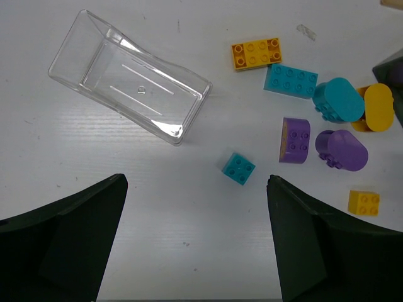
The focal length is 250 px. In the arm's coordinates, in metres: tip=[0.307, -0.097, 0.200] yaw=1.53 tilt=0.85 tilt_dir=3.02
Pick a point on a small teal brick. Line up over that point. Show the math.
Small teal brick: at (239, 167)
Going straight down, the gripper lands at: (184, 161)
Offset right in the image ≈ 0.070 m
Offset up in the image ≈ -0.007 m
Image right, in the arm's axes = (cos(yaw), sin(yaw)) = (cos(1.53), sin(1.53)) = (0.041, 0.999)
Image up, in the arm's axes = (-sin(yaw), cos(yaw)) = (-0.999, 0.041)
Move = offset right × image right + offset up × image up = 0.070 × (0.041, 0.999) + (-0.007) × (-0.999, 0.041) = (0.010, 0.070) m
Goal = tip + move = (0.307, -0.097) + (0.010, 0.070) = (0.317, -0.027) m
Distance to move = √(0.010² + 0.070²) = 0.071 m
Lined up before the move (within 0.02 m)? 0.071 ≥ 0.02, so no
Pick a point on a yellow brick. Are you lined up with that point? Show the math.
Yellow brick: at (256, 53)
Going straight down, the gripper lands at: (184, 161)
Offset right in the image ≈ 0.090 m
Offset up in the image ≈ 0.140 m
Image right, in the arm's axes = (cos(yaw), sin(yaw)) = (cos(1.53), sin(1.53)) = (0.041, 0.999)
Image up, in the arm's axes = (-sin(yaw), cos(yaw)) = (-0.999, 0.041)
Move = offset right × image right + offset up × image up = 0.090 × (0.041, 0.999) + 0.140 × (-0.999, 0.041) = (-0.136, 0.096) m
Goal = tip + move = (0.307, -0.097) + (-0.136, 0.096) = (0.171, -0.001) m
Distance to move = √((-0.136)² + 0.096²) = 0.166 m
Lined up (within 0.02 m)? 0.166 ≥ 0.02, so no
